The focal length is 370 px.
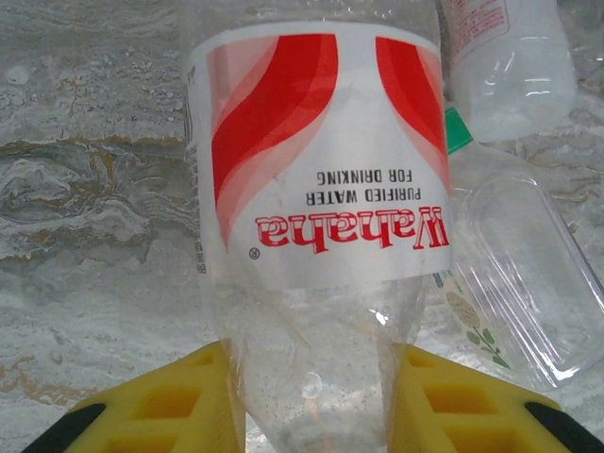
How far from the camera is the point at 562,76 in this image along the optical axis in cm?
16.9

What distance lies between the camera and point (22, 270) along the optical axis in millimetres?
185

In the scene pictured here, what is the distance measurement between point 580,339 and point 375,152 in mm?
235

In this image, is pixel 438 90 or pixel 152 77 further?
pixel 152 77

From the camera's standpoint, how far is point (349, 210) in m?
0.066

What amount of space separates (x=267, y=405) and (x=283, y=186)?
4.6cm

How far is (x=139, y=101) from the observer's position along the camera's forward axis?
19.8 cm

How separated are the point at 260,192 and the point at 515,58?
0.161m

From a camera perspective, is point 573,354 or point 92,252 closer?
point 92,252

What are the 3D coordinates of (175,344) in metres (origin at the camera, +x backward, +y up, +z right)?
(-0.192, -0.062, -0.069)

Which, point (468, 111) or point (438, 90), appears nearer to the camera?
point (438, 90)

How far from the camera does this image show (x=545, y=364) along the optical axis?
8.58 inches

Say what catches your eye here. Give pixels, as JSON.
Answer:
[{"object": "clear red-labelled bottle", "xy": [316, 190]}]

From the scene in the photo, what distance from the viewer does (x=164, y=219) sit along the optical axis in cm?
19.6

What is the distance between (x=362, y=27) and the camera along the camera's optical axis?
0.067 metres

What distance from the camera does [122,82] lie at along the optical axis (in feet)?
0.647

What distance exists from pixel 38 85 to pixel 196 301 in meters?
0.140

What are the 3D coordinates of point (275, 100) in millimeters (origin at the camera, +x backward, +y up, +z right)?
(-66, 22, -6)
